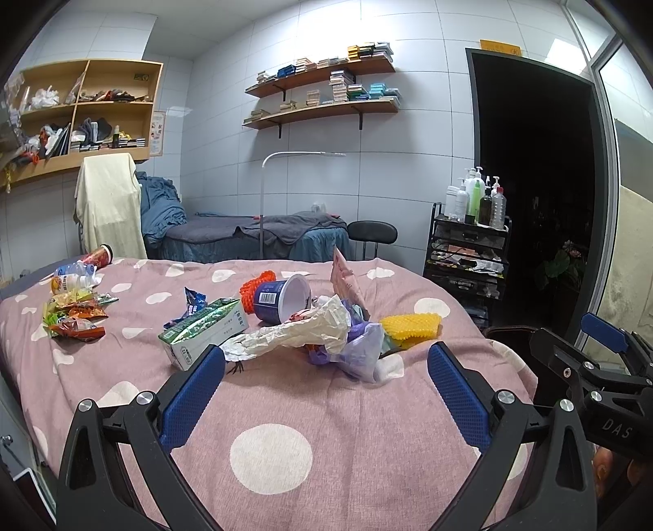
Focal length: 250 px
Say the depth of the spot at (446, 379). No need to be exact. Answer: 0.1 m
how much further is the spot at (482, 175) than the spot at (223, 328) from the cam
No need to be exact. Answer: 0.8 m
How far away from the viewer does the spot at (196, 202) sit? No need to be exact. Answer: 2.5 m
In this image, which is closer: the spot at (256, 124) or the spot at (242, 161)? Answer: The spot at (256, 124)
